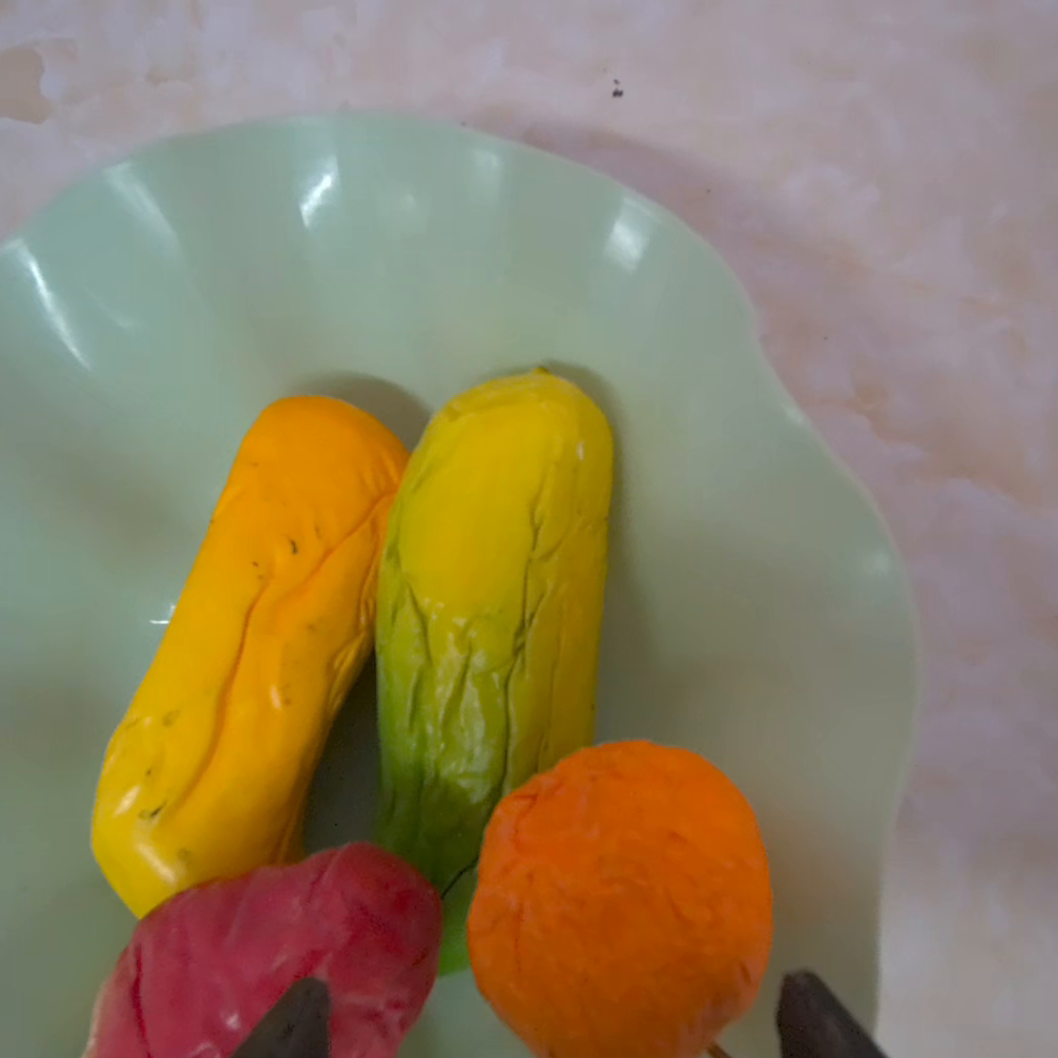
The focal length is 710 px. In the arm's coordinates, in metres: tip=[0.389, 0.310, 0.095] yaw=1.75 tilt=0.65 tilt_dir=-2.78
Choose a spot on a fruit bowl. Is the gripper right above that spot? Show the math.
Fruit bowl: at (309, 200)
Going straight down, the gripper lands at: (544, 1000)
Offset right in the picture: about -0.053 m
Offset up in the picture: about 0.140 m
Picture right, in the arm's axes = (cos(yaw), sin(yaw)) = (cos(1.75), sin(1.75)) = (-0.178, 0.984)
Picture up, in the arm's axes = (-sin(yaw), cos(yaw)) = (-0.984, -0.178)
Move = offset right * picture right + offset up * picture up = -0.053 * (-0.178, 0.984) + 0.140 * (-0.984, -0.178) = (-0.128, -0.077) m
New position = tip + move = (0.389, 0.310) + (-0.128, -0.077) = (0.261, 0.233) m
Length of the move = sqrt((-0.128)^2 + (-0.077)^2) = 0.149 m
Lined up (within 0.02 m)? 0.149 >= 0.02, so no
